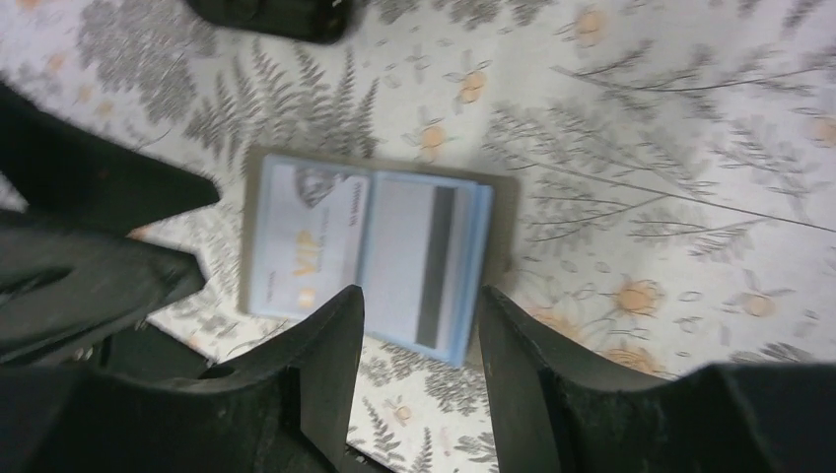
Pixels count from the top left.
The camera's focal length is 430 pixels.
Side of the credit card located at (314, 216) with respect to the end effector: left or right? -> Left
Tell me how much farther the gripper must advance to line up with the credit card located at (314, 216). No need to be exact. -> 3 in
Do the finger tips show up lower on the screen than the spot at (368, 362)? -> No
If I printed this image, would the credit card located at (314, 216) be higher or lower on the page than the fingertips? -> Higher
